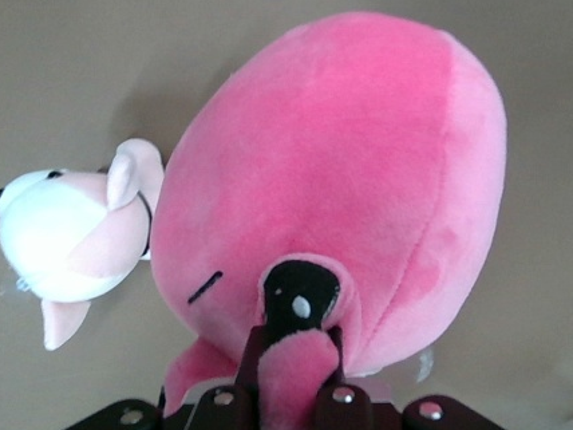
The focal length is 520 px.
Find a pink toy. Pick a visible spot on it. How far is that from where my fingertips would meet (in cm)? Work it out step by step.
Where the fingertips would meet: at (295, 354), depth ≈ 16.4 cm
Pink toy: at (331, 196), depth ≈ 16.9 cm
Forward = object depth − fingertip depth = 16.9 − 16.4 = 0.5 cm
Right of the fingertips ≈ 1.1 cm
Down from the fingertips ≈ -5.0 cm
Distance = √(forward² + right² + down²) = √(0.5² + 1.1² + (-5.0)²) = 5.1 cm
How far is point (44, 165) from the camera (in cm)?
52.7
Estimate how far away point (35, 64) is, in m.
0.495
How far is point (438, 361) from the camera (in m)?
0.624
